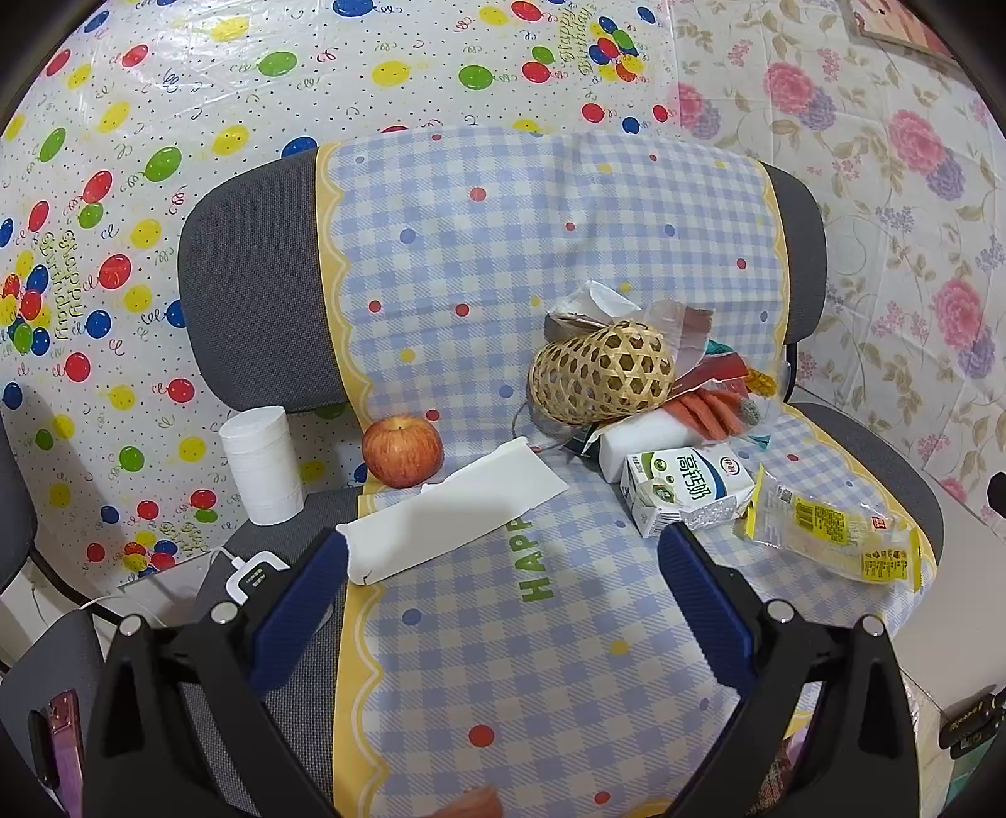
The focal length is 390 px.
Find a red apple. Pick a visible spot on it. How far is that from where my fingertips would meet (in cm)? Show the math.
Where the fingertips would meet: at (501, 526), depth ≈ 13.1 cm
Red apple: at (403, 450), depth ≈ 36.3 cm
Forward = object depth − fingertip depth = 36.3 − 13.1 = 23.2 cm
Right of the fingertips ≈ -9.4 cm
Down from the fingertips ≈ -1.0 cm
Distance = √(forward² + right² + down²) = √(23.2² + (-9.4)² + (-1.0)²) = 25.1 cm
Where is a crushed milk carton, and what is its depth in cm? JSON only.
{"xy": [686, 491], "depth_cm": 29.7}
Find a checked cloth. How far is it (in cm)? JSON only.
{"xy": [503, 630], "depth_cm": 24.4}
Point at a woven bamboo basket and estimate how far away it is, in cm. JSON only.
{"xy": [601, 372], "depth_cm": 28.0}
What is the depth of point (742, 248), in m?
0.390
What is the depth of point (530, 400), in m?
0.417
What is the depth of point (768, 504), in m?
0.306
